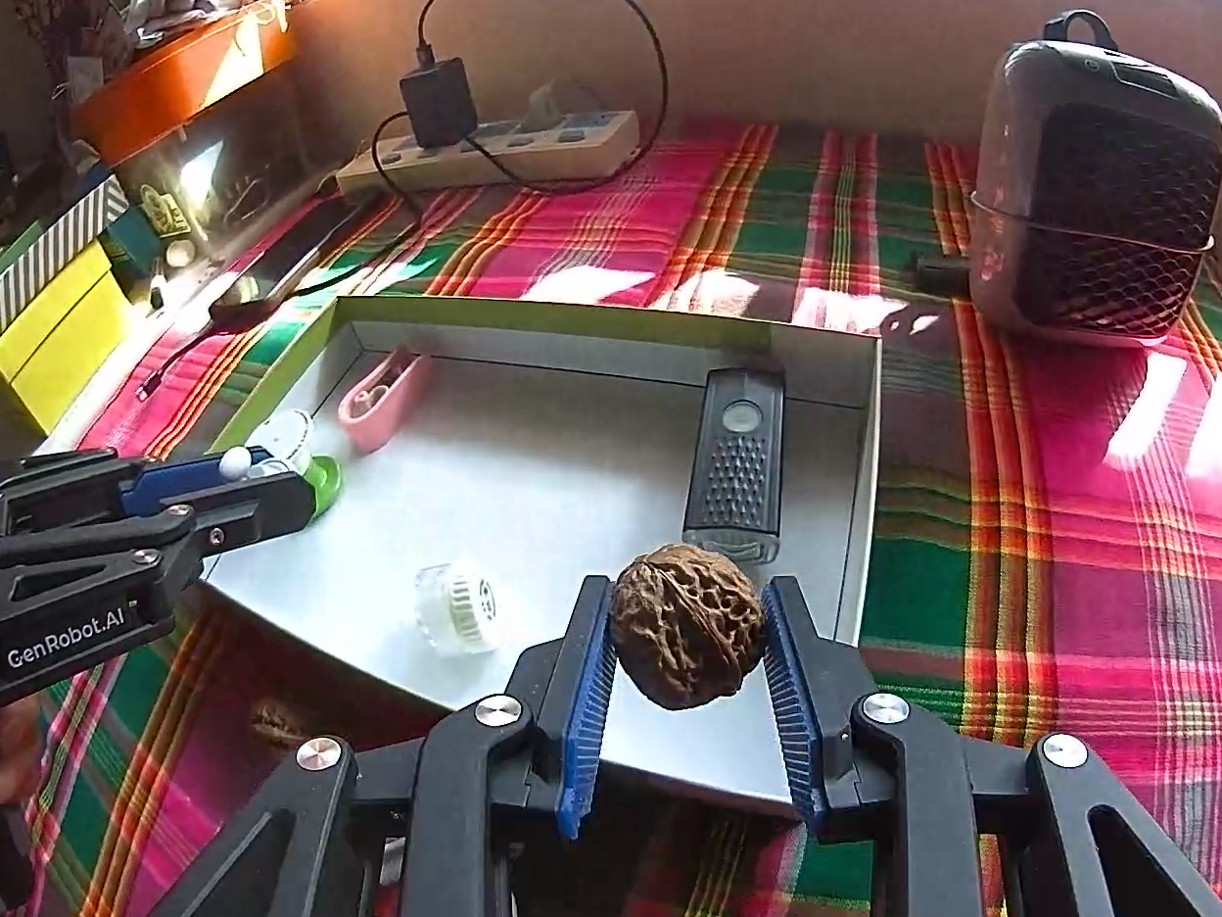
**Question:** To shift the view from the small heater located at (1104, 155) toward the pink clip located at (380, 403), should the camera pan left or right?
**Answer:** left

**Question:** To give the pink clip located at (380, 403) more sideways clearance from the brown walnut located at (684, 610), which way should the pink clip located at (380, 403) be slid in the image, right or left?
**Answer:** left

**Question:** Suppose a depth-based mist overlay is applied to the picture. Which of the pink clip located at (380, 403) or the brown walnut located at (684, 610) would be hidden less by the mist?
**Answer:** the brown walnut

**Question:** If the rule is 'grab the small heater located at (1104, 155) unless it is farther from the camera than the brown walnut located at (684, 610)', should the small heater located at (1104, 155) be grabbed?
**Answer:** no

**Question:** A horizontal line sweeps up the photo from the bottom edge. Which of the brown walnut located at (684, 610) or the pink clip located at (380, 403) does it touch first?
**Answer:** the brown walnut

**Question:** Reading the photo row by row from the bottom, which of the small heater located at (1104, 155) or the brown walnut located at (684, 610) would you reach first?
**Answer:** the brown walnut

